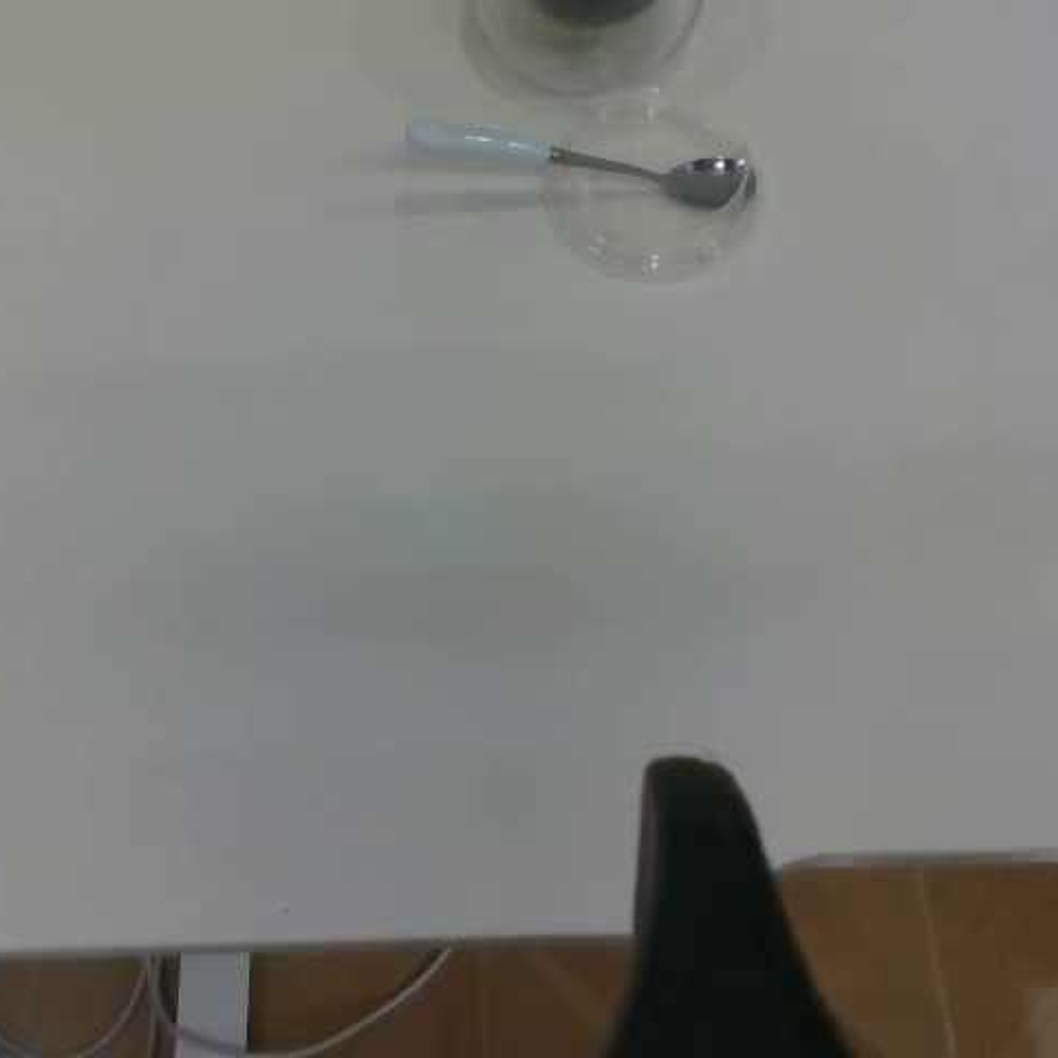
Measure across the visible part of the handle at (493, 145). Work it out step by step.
Physical span ≈ 6.4 cm
Opposite edges: (406, 130), (549, 156)
Apparent span = √((549 - 406)² + (156 - 130)²) = 145 px
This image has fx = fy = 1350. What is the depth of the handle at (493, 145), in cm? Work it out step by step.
Depth = focal length × physical span / apparent span = 1350 × 6.4 / 145 = 59.6 cm
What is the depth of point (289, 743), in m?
0.484
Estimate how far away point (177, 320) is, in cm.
55.8
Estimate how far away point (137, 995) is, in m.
1.281
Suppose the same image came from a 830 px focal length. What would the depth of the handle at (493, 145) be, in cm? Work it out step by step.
Depth = focal length × physical span / apparent span = 830 × 6.4 / 145 = 36.6 cm
